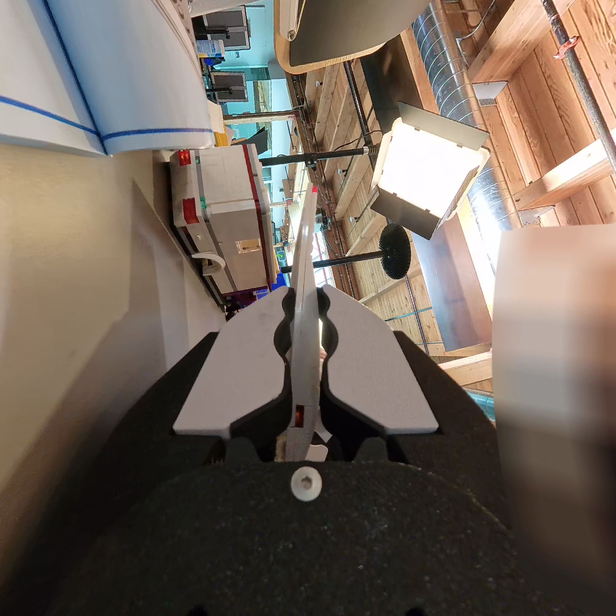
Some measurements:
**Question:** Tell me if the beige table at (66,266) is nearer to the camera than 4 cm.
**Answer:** Nope.

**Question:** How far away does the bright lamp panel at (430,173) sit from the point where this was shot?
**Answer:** 74.3 cm.

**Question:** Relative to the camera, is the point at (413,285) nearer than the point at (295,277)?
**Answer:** Nope.

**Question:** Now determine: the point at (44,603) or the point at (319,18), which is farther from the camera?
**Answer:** The point at (319,18).

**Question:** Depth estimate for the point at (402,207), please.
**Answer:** 86.2 cm.

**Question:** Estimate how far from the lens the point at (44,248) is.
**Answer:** 6.7 cm.

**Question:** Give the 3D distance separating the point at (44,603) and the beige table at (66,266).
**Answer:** 7.2 cm.

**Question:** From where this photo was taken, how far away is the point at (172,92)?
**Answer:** 8.9 cm.

